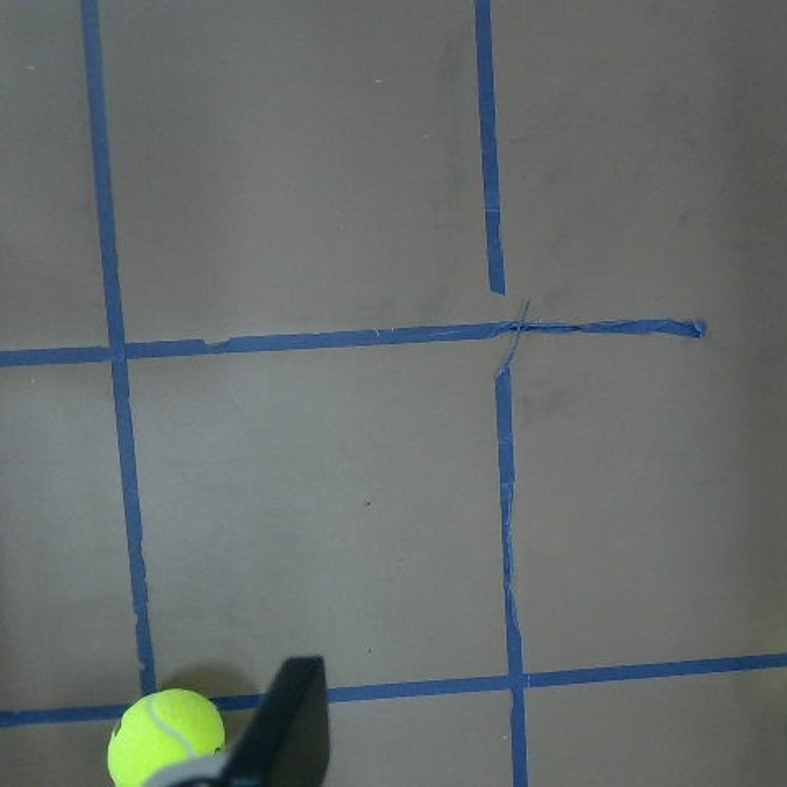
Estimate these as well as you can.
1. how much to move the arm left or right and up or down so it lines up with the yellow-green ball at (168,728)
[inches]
left by 8.3 inches, then down by 6.7 inches
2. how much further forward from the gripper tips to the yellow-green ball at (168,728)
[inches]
10.8 inches
